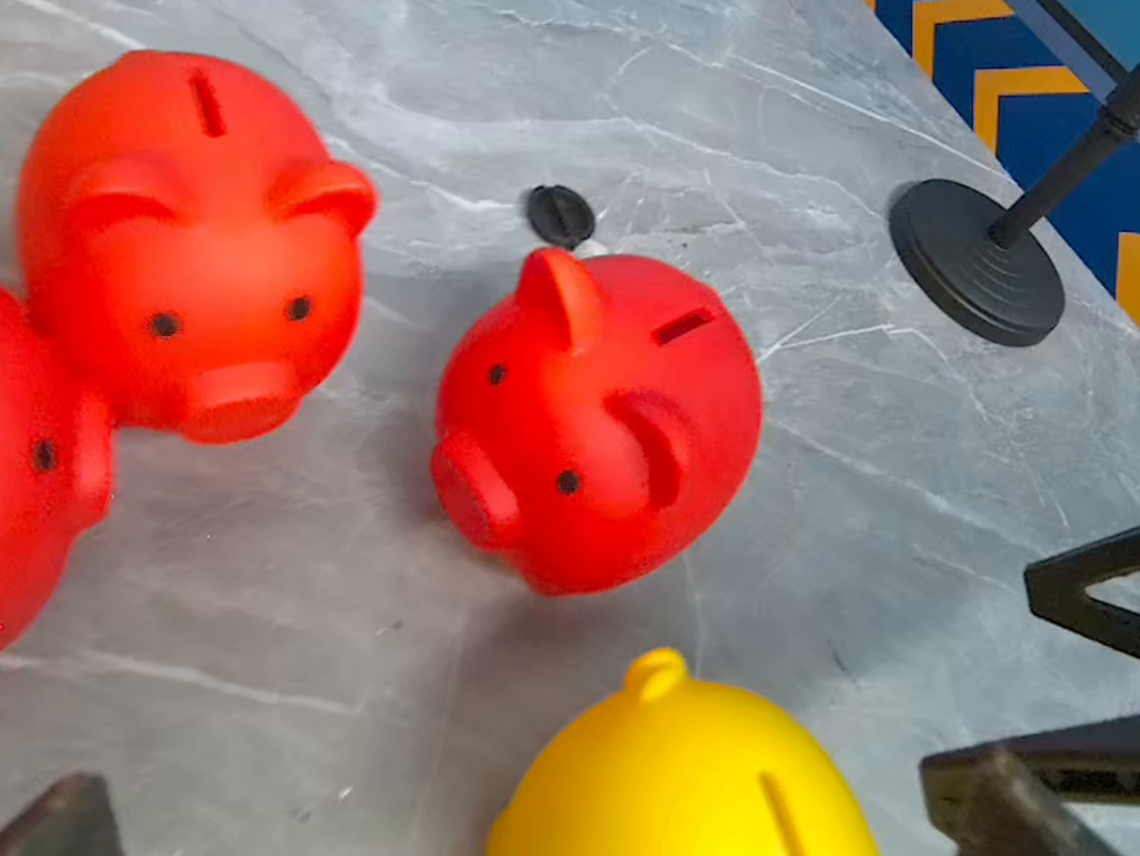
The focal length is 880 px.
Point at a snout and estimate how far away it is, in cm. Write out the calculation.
Pixel: (474, 494)
Edge pixels: (439, 444), (511, 547)
Size in pixels = sqrt((511 - 439)^2 + (547 - 444)^2) = 126 px
Physical size: about 3.7 cm
Depth = focal length * physical size / size in pixels = 880 * 3.7 / 126 = 25.8 cm
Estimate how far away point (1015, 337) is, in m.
0.519
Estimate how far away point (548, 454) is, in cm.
26.4
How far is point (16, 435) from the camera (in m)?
0.205
